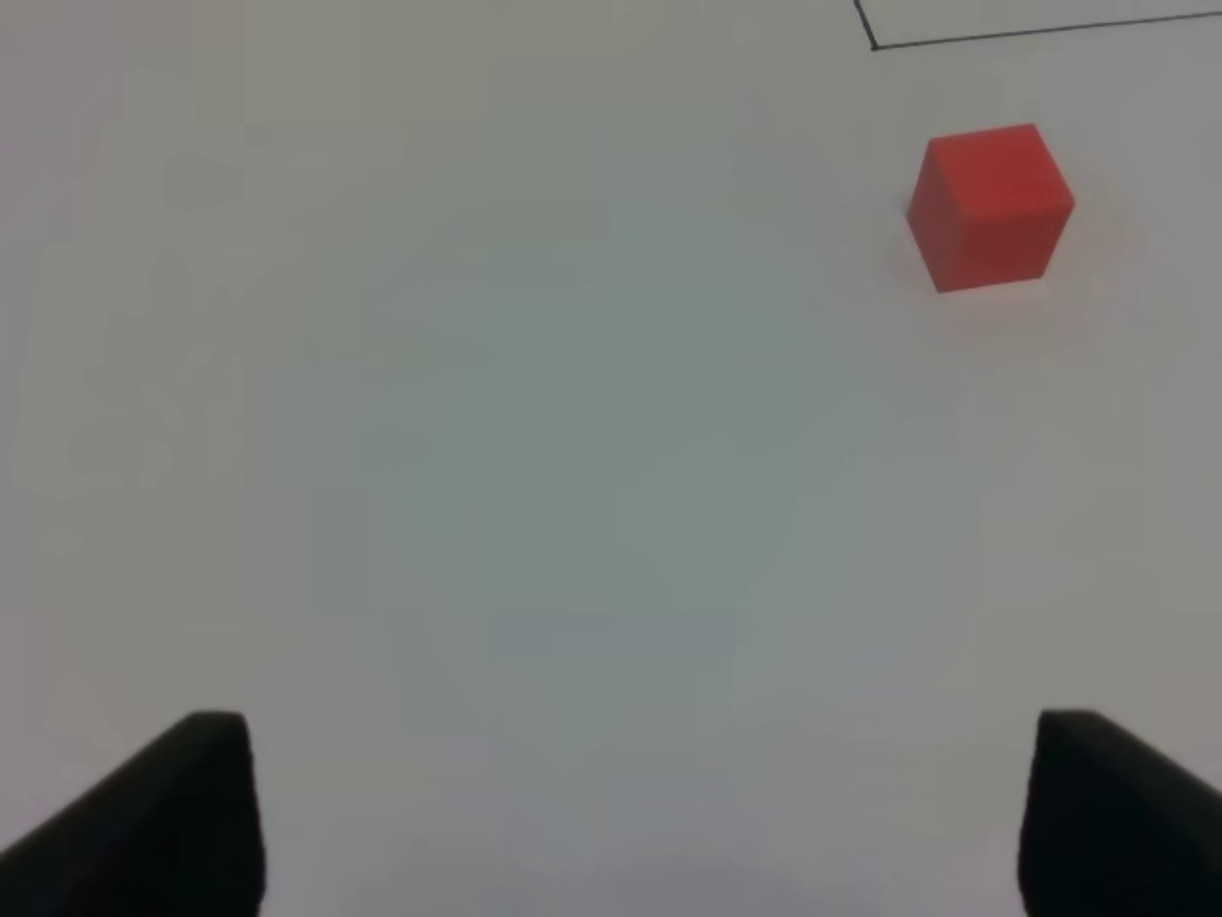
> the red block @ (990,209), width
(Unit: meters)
I'd estimate 0.058 m.
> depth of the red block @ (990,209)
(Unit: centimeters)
The depth is 39.0 cm.
